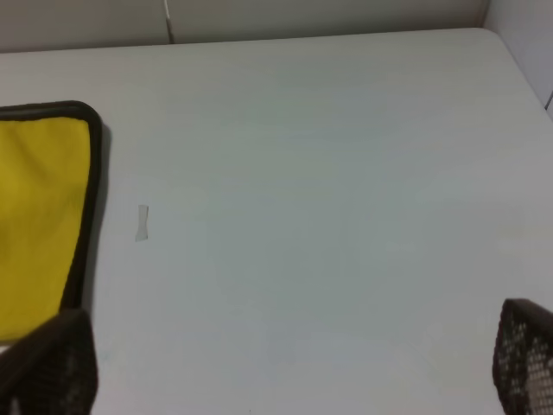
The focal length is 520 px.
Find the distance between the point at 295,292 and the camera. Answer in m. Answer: 0.443 metres
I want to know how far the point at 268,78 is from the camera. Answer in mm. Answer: 646 millimetres
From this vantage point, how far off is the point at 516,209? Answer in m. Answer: 0.507 metres
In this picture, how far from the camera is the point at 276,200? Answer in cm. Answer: 51.3 centimetres
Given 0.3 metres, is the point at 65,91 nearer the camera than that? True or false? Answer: false
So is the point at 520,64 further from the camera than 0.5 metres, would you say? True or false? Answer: true
